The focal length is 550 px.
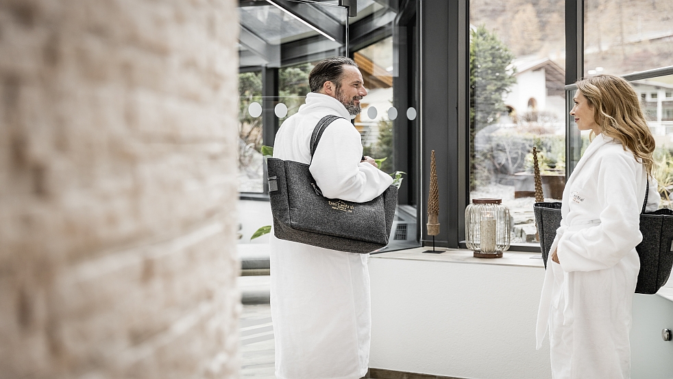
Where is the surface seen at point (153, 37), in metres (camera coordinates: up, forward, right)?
(0.07, 0.25, -0.08)

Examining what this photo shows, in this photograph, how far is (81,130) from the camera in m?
0.21

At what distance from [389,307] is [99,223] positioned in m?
2.94

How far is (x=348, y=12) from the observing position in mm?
3098

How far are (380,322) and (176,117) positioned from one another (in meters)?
2.94

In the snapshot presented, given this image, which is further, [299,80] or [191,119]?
[299,80]

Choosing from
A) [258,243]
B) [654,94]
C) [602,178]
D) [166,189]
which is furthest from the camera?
[258,243]

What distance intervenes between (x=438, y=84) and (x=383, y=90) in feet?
1.19

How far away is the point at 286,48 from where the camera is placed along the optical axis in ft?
9.77

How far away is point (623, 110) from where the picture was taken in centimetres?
208

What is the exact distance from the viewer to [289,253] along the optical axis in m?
2.03

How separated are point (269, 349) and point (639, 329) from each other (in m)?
1.93

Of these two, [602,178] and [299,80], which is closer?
[602,178]

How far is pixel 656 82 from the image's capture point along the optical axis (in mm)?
2537

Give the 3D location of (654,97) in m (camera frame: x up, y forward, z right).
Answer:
(0.42, 2.56, 1.48)

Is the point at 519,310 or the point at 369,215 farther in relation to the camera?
the point at 519,310

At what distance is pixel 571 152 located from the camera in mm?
3035

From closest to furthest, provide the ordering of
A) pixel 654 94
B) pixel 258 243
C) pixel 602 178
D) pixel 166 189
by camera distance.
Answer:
pixel 166 189 → pixel 602 178 → pixel 654 94 → pixel 258 243

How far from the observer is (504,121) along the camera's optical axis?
329 cm

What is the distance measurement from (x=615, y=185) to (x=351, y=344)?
1.08m

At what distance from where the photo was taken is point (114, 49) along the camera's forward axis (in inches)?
9.1

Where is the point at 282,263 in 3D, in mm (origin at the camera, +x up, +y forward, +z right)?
(-276, 2053, -200)

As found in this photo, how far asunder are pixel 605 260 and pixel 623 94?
64cm
